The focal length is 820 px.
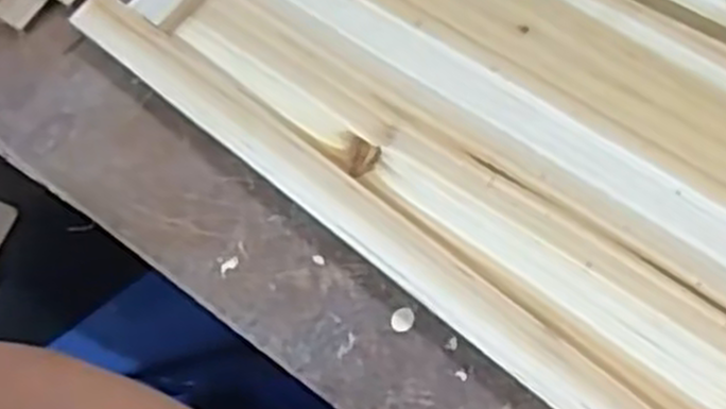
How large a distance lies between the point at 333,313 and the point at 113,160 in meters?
0.16

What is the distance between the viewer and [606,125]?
416 mm

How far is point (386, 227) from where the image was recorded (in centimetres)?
42.3

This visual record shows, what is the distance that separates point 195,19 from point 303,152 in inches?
4.61

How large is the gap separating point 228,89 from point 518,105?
0.16 m

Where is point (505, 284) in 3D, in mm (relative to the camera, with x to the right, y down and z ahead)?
(71, 39, 399)

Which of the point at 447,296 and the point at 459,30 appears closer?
the point at 447,296

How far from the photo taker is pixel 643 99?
417mm

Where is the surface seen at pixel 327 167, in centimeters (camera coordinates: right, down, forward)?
(-1.6, -2.0, 44.5)

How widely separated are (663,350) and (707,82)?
14.8 centimetres

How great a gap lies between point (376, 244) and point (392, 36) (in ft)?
0.42

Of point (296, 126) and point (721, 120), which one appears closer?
point (721, 120)

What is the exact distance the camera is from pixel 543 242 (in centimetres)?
40.4

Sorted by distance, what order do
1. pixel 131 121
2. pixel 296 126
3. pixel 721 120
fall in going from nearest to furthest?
pixel 721 120, pixel 296 126, pixel 131 121

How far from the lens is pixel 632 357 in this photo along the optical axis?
1.221 ft

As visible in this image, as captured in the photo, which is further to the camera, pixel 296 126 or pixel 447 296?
pixel 296 126

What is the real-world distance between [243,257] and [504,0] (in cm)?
20.2

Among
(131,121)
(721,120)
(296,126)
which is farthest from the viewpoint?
(131,121)

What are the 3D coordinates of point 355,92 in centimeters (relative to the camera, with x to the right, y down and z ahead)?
(-0.2, -6.2, 46.5)

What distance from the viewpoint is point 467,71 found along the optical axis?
45.2cm

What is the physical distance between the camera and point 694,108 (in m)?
0.41

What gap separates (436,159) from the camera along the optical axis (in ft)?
1.43

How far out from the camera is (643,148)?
406 mm
